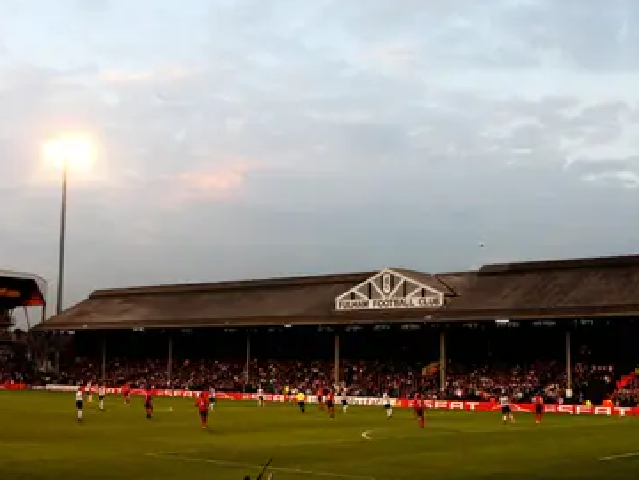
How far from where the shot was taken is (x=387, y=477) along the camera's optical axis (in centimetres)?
2394

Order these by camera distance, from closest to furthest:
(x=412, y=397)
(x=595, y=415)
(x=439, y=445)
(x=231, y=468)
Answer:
1. (x=231, y=468)
2. (x=439, y=445)
3. (x=595, y=415)
4. (x=412, y=397)

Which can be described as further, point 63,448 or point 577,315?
point 577,315

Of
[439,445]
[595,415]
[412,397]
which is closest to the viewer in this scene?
[439,445]

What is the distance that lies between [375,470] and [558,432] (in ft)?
57.6

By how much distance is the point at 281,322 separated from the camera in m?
72.7

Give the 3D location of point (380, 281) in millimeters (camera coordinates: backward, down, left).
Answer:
(-71849, 3201, -4624)

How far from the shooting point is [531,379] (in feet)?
213

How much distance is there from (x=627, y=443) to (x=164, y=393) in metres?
45.7

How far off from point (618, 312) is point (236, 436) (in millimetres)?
32724

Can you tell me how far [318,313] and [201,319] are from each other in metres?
11.4

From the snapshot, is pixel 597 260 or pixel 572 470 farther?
pixel 597 260

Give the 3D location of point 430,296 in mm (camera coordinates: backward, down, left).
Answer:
(-69567, 4130, -8095)

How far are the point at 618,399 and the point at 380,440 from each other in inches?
1083

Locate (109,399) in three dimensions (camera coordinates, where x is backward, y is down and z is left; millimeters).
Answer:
(-64272, 11217, 14798)

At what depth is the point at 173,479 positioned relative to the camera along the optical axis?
22.5 meters

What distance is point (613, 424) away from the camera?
46999 mm

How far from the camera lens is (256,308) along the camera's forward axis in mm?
79094

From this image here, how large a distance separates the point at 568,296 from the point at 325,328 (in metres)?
22.0

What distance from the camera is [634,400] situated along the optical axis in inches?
2233

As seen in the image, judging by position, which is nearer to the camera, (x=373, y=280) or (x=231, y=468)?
(x=231, y=468)

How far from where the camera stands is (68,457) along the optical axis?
26.2 m

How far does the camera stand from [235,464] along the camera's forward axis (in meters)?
25.7
